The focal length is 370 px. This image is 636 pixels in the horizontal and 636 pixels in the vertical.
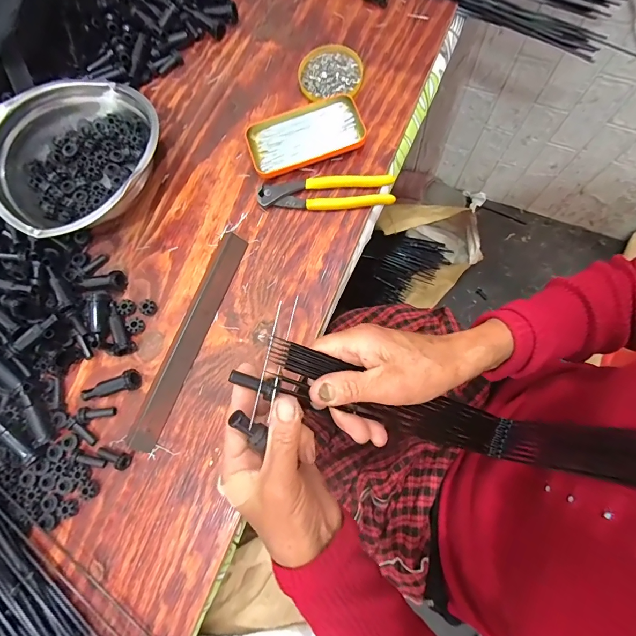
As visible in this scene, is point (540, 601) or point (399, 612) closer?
point (540, 601)

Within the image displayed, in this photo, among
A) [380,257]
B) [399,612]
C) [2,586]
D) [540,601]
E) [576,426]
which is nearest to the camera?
[540,601]

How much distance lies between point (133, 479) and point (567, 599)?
40.0 cm

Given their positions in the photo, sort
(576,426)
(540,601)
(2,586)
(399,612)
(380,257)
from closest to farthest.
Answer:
1. (540,601)
2. (576,426)
3. (399,612)
4. (2,586)
5. (380,257)

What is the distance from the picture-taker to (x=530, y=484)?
30.7 centimetres

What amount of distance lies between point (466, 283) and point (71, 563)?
1.175 meters

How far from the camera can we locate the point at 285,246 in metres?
0.453

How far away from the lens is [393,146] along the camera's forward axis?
47.2cm

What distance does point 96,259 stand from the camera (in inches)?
18.43

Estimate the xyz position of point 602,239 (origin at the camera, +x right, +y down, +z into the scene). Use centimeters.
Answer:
(92.9, -25.5, 121.1)

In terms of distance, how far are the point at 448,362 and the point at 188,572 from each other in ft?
1.122

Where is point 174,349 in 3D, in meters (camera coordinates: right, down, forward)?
(-0.165, 0.036, 0.424)

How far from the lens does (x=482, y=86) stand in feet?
2.864

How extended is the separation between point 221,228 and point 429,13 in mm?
414

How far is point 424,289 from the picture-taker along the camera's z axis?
120.1 centimetres

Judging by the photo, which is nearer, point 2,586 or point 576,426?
point 576,426

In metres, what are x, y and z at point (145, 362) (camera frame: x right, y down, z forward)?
(-0.204, 0.053, 0.437)

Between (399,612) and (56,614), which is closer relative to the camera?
(399,612)

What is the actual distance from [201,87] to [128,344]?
364 millimetres

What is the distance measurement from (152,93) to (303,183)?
27.4 cm

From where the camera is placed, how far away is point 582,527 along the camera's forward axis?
225 millimetres

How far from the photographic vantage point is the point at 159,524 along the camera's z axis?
1.307 ft

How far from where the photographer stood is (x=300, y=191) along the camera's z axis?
1.516ft
